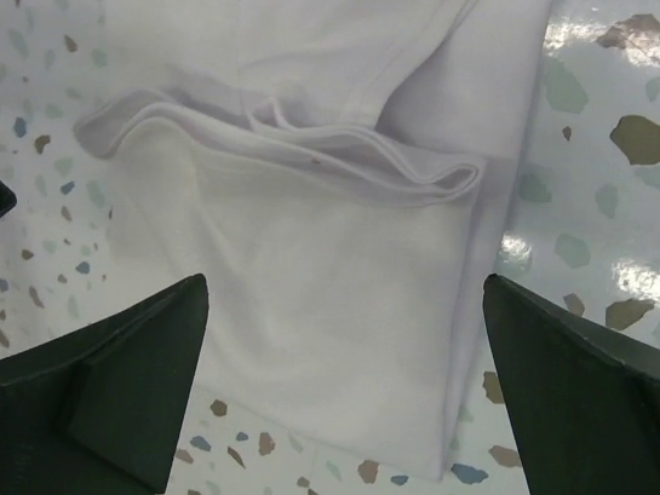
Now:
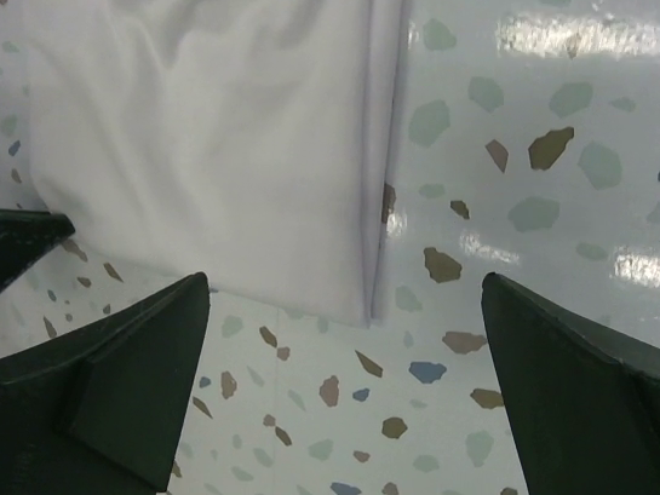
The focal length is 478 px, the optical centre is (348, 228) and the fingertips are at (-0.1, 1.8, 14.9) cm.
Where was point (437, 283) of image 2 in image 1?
[493, 404]
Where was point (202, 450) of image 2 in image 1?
[231, 493]
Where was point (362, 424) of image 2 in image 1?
out of view
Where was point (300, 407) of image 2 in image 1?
[337, 477]
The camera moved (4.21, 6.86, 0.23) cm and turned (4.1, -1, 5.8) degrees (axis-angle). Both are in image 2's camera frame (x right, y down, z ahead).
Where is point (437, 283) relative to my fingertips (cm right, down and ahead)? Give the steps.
In image 1: (493, 404)
Lens distortion: small
With the camera's turn undone = (493, 404) rotated by (-4.1, 1, -5.8) degrees = (526, 428)
Parallax in y = 428 - 283 = 145 px
Pixels from centre = 428 - 228 = 200 px
Depth = (focal length × move down - pixels from centre × move ahead) / parallax = (478 × 6.86 - 200 × 0.23) / 145 = (3279.08 - 46) / 145 = 3233.08 / 145 = 22.3 cm
Right of the camera = (x - centre x) × depth / focal length = (437 - 348) × 22.3 / 478 = 4.2 cm
Down from the camera = (y - centre y) × depth / focal length = (283 - 228) × 22.3 / 478 = 2.6 cm
From the fingertips = (right, down, depth) - fingertips = (4.2, 2.6, 22.3) - (-0.1, 1.8, 14.9) = (4.3, 0.8, 7.4) cm
Is that point where the fingertips would close? no
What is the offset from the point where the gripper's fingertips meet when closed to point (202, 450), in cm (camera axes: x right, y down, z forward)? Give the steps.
In image 1: (231, 493)
Lens distortion: small
With the camera's turn undone = (231, 493) rotated by (-4.1, 1, -5.8) degrees = (265, 549)
Parallax in y = 549 - 450 = 99 px
Pixels from centre = 549 - 228 = 321 px
Depth = (focal length × move down - pixels from centre × move ahead) / parallax = (478 × 6.86 - 321 × 0.23) / 99 = (3279.08 - 73.83) / 99 = 3205.25 / 99 = 32.4 cm
Right of the camera ≈ -10.0 cm
Down from the camera ≈ 15.2 cm
From the fingertips = (right, down, depth) - fingertips = (-10.0, 15.2, 32.4) - (-0.1, 1.8, 14.9) = (-9.9, 13.4, 17.5) cm
Is that point where the fingertips would close? no
